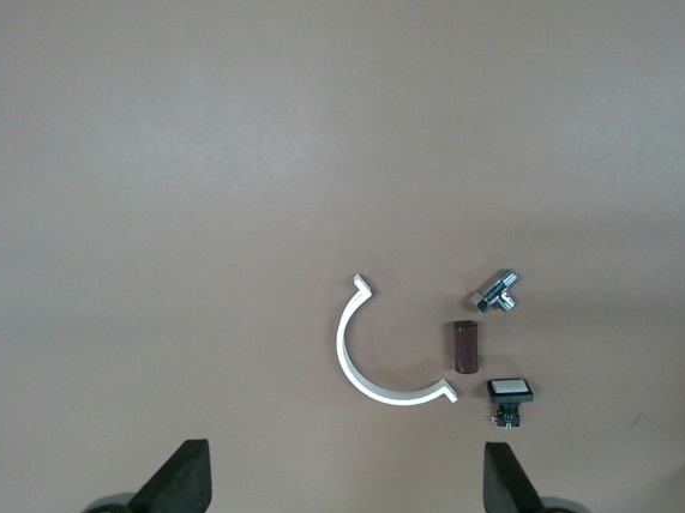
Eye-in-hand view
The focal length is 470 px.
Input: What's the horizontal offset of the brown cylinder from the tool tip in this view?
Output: 11.8 cm to the right
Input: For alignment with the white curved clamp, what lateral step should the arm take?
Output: 3.7 cm to the right
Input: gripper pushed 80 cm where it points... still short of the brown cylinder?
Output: no
